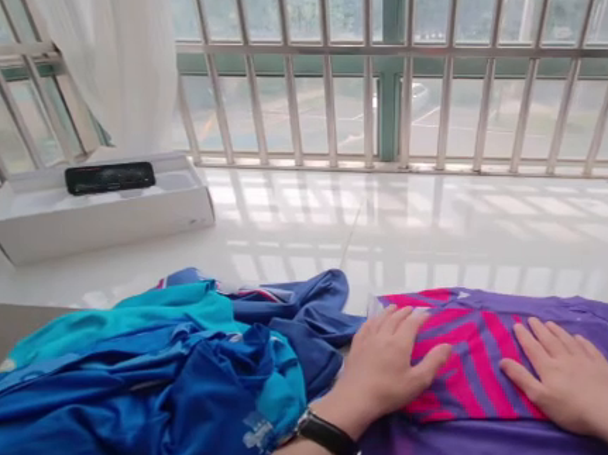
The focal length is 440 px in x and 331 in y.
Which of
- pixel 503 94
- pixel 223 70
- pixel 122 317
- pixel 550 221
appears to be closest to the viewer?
pixel 122 317

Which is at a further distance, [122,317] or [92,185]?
[92,185]

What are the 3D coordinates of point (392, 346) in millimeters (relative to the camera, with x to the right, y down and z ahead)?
(92, 156, 453)

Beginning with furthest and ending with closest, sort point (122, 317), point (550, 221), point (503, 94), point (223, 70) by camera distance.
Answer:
1. point (223, 70)
2. point (503, 94)
3. point (550, 221)
4. point (122, 317)

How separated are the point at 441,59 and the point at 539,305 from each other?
2.577 ft

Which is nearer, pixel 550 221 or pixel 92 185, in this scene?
pixel 550 221

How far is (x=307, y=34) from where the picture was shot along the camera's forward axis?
1.003 m

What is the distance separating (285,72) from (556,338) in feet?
3.213

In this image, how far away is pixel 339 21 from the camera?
105.9 cm

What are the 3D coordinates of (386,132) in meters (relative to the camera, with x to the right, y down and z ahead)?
(0.226, -0.344, 1.146)

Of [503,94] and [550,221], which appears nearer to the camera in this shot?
[550,221]

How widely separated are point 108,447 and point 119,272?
70.0cm

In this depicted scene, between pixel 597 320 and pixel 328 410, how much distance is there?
1.162ft

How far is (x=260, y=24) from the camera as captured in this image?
1018 mm

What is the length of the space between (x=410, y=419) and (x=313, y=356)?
0.390 ft

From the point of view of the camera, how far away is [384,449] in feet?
1.325

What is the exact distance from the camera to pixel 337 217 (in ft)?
4.498

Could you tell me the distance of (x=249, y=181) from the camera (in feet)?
4.399

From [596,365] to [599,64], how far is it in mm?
928

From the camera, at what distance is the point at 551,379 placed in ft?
1.354

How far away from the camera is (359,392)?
0.409 metres

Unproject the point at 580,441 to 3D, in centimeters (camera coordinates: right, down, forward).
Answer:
(24.8, 25.2, 38.3)

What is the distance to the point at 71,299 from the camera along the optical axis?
996 millimetres
